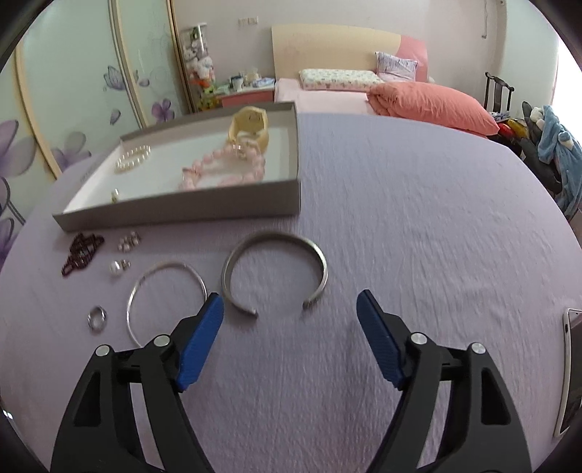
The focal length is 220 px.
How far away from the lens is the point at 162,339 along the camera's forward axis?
6.9 centimetres

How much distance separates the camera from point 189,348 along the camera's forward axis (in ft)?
0.229

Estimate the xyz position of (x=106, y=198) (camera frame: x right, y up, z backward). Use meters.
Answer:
(-0.249, 0.051, -0.225)

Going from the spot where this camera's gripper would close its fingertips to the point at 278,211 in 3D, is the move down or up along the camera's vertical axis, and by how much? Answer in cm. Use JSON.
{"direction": "up", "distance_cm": 5.5}

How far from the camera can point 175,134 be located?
0.999 feet

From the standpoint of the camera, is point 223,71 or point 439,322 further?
point 223,71

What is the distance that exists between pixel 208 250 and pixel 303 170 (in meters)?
0.124

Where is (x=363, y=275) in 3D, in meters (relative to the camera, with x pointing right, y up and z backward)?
(0.048, -0.026, -0.141)

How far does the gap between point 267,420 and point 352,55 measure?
7.451 ft

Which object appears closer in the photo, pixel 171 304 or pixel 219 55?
pixel 171 304

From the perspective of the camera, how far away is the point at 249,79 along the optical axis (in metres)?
1.605

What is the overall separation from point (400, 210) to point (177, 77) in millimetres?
2260

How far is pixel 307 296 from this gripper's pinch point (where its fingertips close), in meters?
0.011

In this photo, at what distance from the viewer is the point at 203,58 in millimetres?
1369

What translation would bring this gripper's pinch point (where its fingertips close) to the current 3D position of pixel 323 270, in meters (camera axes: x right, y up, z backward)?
(0.020, 0.015, -0.012)

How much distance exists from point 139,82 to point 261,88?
97.7cm

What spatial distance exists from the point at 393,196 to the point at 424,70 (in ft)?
7.719

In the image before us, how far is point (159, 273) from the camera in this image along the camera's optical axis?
0.492ft

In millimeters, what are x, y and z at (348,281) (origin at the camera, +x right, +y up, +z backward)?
(37, -29, -140)

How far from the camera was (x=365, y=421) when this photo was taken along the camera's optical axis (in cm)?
8.3

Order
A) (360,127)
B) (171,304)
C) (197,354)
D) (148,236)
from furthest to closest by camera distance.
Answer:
(360,127) → (148,236) → (171,304) → (197,354)

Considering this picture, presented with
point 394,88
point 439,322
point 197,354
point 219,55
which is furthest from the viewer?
point 219,55

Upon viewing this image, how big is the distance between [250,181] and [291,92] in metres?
1.535

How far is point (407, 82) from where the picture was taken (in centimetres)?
92.1

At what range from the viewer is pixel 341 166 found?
22.3 centimetres

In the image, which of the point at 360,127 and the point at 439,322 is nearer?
the point at 439,322

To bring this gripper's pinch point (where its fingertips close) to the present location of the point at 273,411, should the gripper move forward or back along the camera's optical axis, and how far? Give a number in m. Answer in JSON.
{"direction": "back", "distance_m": 0.038}
